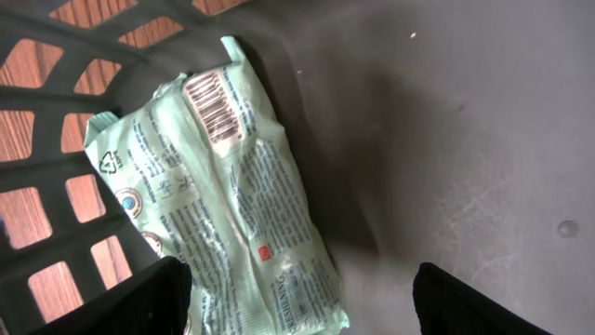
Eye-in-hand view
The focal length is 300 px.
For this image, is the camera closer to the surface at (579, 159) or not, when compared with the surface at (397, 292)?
Yes
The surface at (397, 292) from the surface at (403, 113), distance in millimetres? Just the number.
78
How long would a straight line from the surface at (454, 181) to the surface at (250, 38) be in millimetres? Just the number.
99
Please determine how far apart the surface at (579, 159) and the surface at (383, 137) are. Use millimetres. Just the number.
70
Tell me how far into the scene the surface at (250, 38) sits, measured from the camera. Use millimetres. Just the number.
119
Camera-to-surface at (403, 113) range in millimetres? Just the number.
118
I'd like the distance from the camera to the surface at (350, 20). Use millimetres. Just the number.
113
